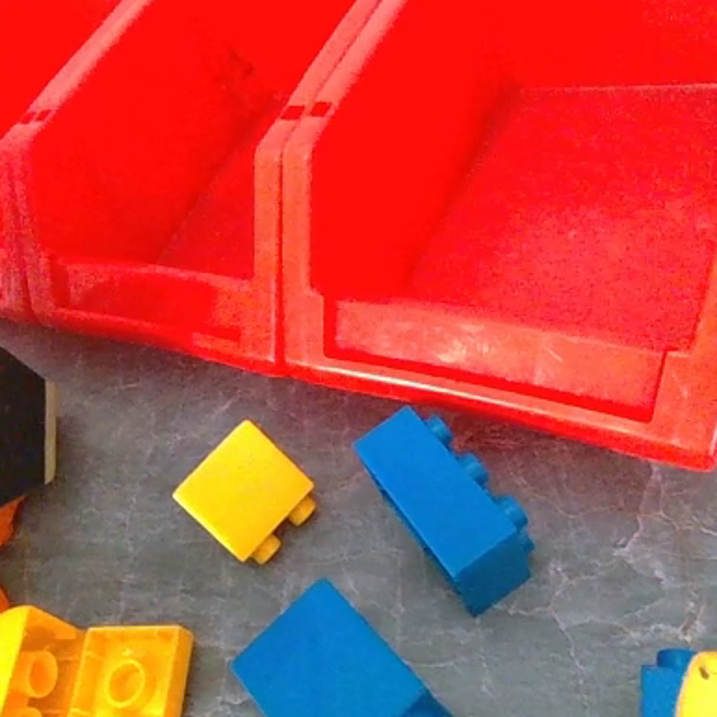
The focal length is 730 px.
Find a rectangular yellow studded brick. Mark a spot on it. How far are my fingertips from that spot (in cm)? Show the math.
Where the fingertips would meet: at (315, 688), depth ≈ 9.3 cm
Rectangular yellow studded brick: at (249, 487), depth ≈ 21.5 cm
Forward = object depth - fingertip depth = 21.5 - 9.3 = 12.2 cm
Right of the fingertips ≈ -1.9 cm
Down from the fingertips ≈ -1.4 cm
Straight-line distance = sqrt(forward^2 + right^2 + down^2) = sqrt(12.2^2 + (-1.9)^2 + (-1.4)^2) = 12.4 cm
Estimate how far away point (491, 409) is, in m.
0.192
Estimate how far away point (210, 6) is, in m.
0.316
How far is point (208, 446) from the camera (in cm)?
25.8
